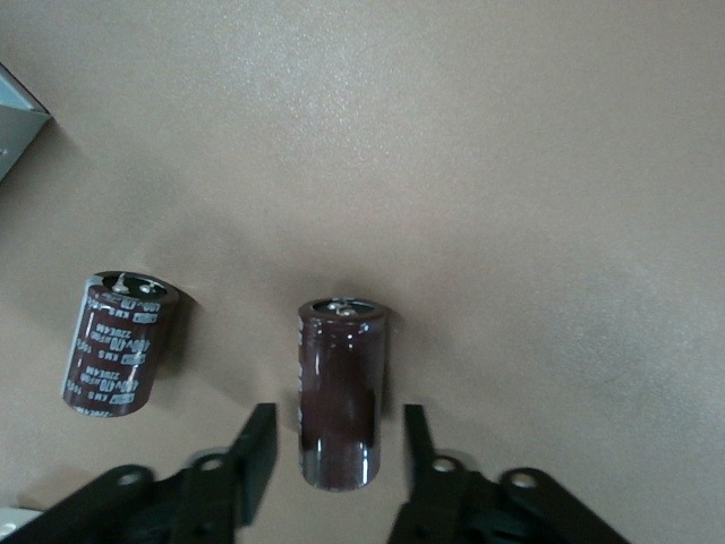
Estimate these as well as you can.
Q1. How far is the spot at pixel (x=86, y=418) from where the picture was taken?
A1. 186 millimeters

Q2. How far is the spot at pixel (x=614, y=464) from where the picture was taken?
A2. 166 millimeters

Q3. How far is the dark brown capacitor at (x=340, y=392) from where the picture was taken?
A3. 137 millimeters

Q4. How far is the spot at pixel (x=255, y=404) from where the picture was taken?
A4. 177 millimeters

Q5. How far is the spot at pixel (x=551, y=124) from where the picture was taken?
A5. 146 millimeters

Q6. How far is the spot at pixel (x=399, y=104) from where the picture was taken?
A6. 150 millimeters

